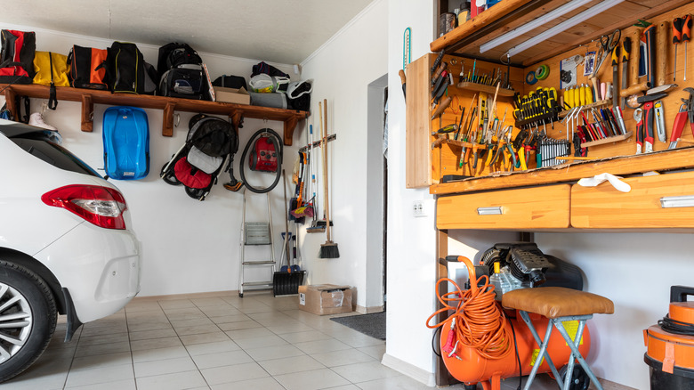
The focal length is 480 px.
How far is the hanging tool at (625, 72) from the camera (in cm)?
210.0
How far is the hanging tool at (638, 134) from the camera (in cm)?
204.7
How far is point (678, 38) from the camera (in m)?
1.903
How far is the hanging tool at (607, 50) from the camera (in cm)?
218.8
